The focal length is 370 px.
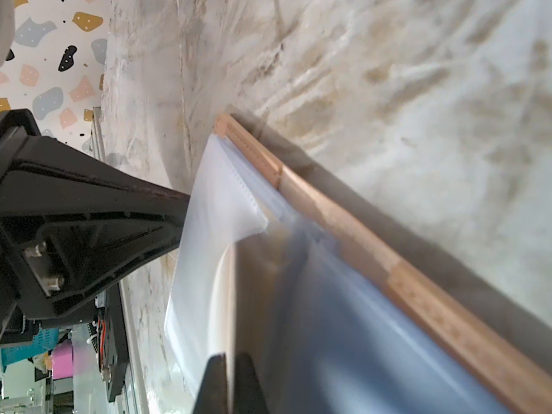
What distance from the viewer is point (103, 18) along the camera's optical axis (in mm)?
504

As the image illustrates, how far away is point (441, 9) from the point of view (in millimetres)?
75

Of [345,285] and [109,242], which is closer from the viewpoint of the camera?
[345,285]

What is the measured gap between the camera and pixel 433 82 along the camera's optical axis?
0.254ft

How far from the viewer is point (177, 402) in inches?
8.37

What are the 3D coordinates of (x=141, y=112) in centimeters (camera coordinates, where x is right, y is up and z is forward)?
(-11.2, 7.3, 29.1)

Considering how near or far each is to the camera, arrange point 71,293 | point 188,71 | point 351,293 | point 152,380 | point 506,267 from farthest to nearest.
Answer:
point 152,380, point 188,71, point 71,293, point 351,293, point 506,267

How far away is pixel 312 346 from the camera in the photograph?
10.2 cm

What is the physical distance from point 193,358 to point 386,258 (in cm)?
10.3

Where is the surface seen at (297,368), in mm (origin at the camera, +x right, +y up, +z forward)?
(5, -39, 105)

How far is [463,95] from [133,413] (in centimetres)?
31.6

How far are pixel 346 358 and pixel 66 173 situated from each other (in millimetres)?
114

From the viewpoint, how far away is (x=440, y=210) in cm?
7.8

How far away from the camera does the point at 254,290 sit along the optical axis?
114 millimetres

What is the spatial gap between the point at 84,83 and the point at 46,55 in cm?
6.6

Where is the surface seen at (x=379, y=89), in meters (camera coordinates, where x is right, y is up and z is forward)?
(0.024, 0.026, 0.089)

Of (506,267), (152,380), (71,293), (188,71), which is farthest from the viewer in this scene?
(152,380)

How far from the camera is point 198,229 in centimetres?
14.7

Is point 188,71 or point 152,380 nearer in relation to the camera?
point 188,71

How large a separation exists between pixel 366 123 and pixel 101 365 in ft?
1.233

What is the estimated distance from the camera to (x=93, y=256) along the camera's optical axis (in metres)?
0.161

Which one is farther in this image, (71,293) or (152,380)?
(152,380)

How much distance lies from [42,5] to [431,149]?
582mm
